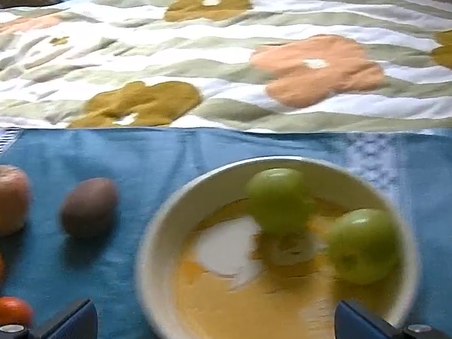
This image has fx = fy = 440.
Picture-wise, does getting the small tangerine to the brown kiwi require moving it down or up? up
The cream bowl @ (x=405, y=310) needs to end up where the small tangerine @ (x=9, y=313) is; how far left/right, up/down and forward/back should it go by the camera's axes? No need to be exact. left by 27 cm; down by 2 cm; forward by 5 cm
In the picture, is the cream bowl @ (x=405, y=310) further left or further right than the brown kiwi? right
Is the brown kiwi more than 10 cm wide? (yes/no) no
